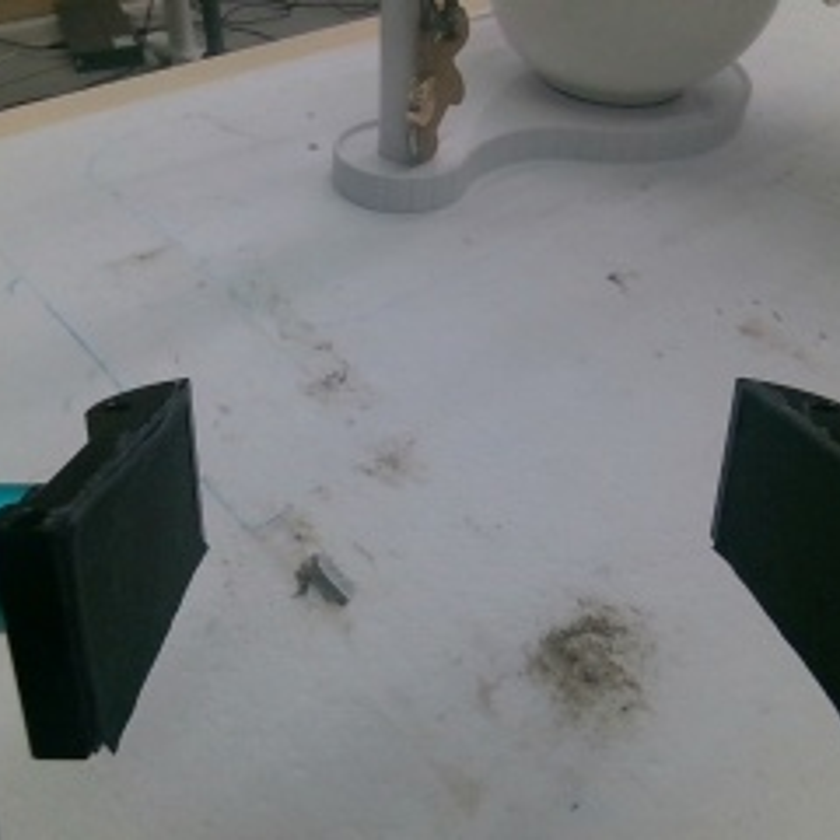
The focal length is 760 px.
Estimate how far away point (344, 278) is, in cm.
28.0
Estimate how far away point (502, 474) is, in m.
0.216
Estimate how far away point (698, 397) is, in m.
0.241
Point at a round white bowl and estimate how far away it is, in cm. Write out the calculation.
Location: (617, 50)
Edges: (516, 52), (743, 52)
Size in the image = 743 - 516 = 227 px
Real size ≈ 10.1 cm
Distance from the camera = focal length * real size / size in the image = 760 * 10.1 / 227 = 33.8 cm
